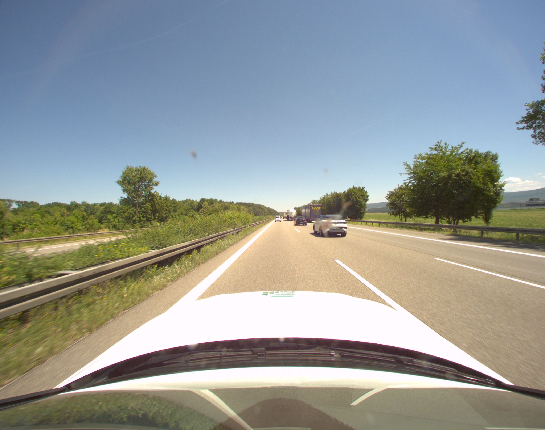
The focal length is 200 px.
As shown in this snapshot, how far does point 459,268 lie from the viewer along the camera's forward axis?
18.4ft

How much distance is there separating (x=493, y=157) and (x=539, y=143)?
9280 millimetres

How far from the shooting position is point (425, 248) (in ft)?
29.9

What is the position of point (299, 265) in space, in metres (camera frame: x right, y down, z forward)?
(0.72, 1.56, 6.24)

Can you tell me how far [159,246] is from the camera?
221 inches

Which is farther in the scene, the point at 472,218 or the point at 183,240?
the point at 472,218

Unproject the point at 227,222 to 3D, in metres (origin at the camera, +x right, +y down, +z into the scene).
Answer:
(-3.45, 0.58, 14.33)

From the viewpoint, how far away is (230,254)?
8.23 metres

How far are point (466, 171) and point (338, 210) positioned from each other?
39778 mm

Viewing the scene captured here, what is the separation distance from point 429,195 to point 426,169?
316 centimetres

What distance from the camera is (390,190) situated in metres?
34.3

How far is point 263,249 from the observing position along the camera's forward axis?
9478 mm

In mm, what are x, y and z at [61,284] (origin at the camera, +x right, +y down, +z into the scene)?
(-3145, 1026, 2991)

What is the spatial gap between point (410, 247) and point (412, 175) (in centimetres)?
2178

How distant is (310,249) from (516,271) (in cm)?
607

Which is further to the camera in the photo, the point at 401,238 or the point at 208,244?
the point at 401,238

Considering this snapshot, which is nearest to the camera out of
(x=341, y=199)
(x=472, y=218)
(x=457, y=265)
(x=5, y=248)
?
(x=5, y=248)

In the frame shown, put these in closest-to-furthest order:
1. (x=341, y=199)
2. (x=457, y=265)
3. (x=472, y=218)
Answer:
(x=457, y=265) → (x=472, y=218) → (x=341, y=199)

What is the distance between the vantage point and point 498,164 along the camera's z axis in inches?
794

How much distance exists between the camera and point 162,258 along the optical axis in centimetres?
549

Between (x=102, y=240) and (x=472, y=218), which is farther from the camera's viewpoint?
(x=472, y=218)

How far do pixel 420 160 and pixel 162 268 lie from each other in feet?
98.4

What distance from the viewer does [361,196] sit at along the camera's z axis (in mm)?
49324
